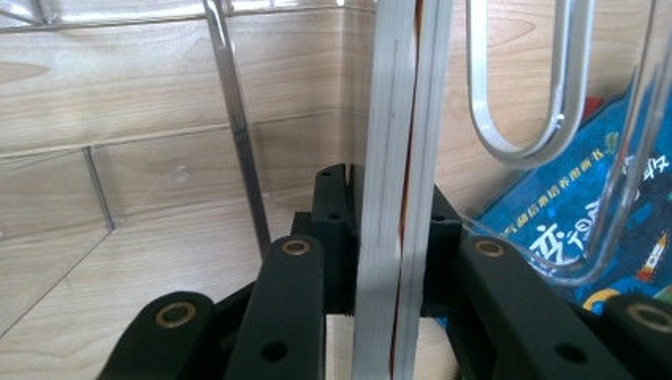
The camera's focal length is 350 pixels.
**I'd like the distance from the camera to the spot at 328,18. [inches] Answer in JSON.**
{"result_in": 7.4}

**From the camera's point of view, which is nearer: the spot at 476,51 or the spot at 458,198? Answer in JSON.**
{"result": "spot at 476,51"}

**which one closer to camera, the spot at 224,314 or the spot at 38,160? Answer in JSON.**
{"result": "spot at 224,314"}

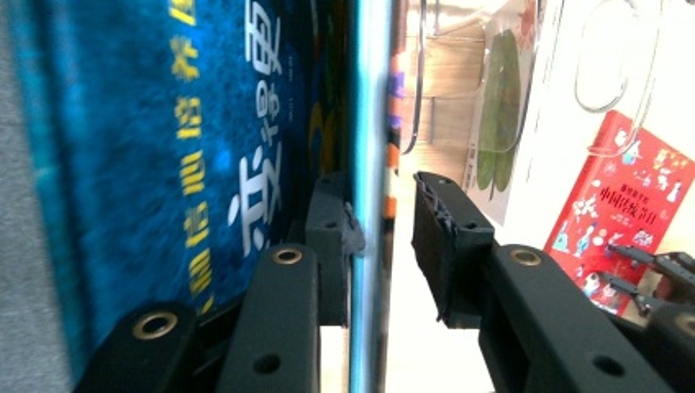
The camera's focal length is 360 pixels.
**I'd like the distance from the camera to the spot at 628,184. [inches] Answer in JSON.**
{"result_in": 17.3}

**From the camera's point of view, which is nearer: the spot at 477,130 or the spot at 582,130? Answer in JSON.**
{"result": "spot at 477,130"}

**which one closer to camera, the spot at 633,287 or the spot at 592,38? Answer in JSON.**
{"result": "spot at 592,38"}

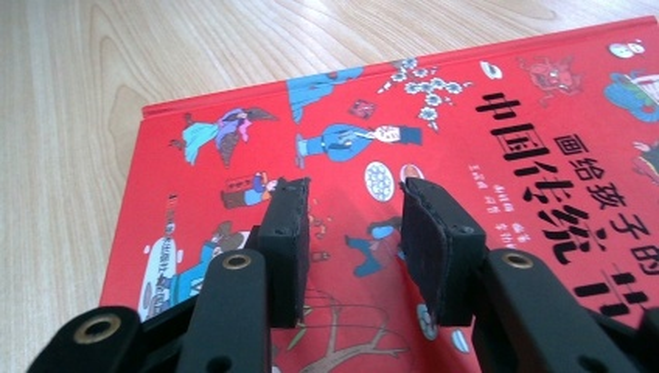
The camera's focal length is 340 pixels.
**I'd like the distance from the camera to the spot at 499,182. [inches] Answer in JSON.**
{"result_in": 4.7}

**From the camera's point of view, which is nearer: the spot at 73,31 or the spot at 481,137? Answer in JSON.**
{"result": "spot at 481,137"}

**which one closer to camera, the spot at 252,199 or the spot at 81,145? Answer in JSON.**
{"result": "spot at 252,199"}

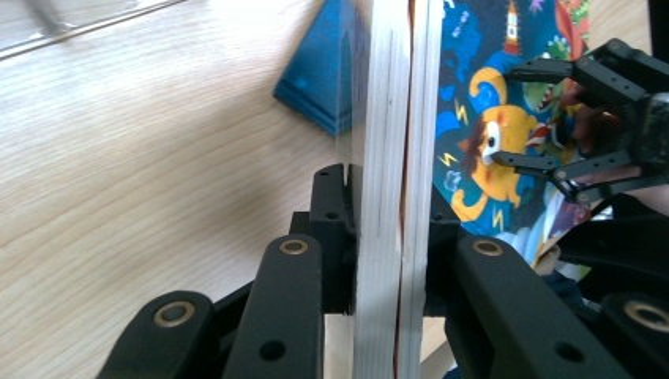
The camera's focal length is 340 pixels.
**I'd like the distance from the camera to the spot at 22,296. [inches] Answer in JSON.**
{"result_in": 6.8}

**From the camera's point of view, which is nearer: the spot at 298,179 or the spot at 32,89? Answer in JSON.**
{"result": "spot at 32,89"}

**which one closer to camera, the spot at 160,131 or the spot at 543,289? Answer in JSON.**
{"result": "spot at 543,289"}

